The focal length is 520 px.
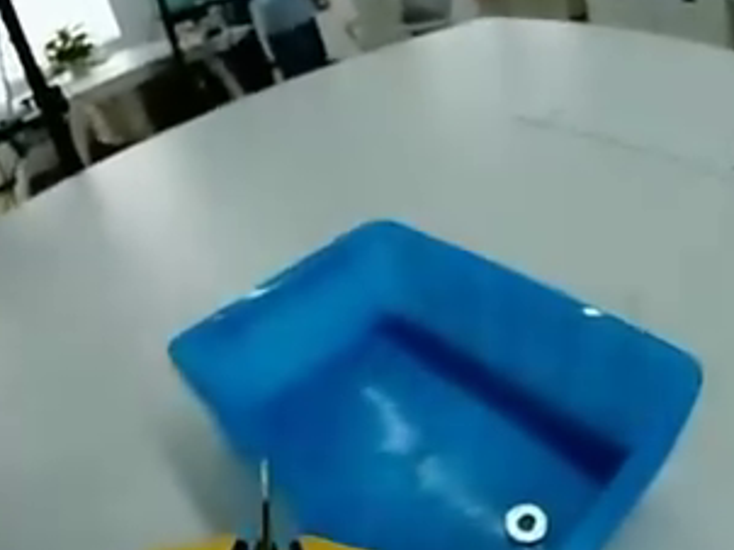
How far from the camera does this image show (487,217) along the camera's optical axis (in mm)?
340

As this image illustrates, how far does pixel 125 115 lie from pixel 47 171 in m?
0.86

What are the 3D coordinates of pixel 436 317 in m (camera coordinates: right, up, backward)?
(0.033, -0.020, -0.238)

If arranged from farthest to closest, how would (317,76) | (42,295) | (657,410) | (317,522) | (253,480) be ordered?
(317,76) → (42,295) → (253,480) → (317,522) → (657,410)

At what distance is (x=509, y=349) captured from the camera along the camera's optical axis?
208 millimetres

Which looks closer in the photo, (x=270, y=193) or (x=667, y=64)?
(x=270, y=193)

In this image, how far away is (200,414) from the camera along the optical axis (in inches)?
9.08

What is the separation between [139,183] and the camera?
52.4 cm

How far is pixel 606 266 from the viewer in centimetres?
27.8

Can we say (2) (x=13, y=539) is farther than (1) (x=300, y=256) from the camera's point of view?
No

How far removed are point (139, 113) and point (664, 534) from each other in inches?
109.96

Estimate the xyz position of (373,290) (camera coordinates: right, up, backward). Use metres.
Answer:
(0.003, -0.008, -0.254)

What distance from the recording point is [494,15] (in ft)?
8.45

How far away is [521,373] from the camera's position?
207mm

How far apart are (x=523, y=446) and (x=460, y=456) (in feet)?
0.09

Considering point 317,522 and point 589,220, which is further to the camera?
point 589,220

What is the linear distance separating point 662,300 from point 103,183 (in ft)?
1.92

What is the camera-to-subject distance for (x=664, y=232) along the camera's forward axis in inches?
11.65

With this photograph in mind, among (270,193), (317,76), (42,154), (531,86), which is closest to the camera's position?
(270,193)

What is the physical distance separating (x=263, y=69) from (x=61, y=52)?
124.5 centimetres

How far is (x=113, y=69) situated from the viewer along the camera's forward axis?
6.454ft

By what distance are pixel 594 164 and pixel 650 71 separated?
343mm

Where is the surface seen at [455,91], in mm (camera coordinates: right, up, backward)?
(114, 220, -591)
